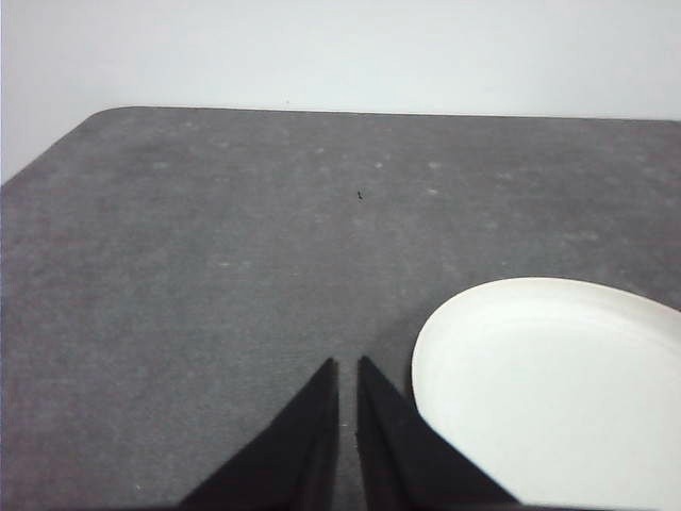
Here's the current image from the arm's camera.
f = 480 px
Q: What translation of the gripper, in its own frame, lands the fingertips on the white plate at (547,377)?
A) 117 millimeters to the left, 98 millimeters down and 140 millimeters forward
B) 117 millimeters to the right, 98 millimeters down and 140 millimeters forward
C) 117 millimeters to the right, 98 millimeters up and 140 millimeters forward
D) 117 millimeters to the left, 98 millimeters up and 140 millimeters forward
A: B)
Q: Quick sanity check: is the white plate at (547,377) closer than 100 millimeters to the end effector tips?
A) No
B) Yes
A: A)
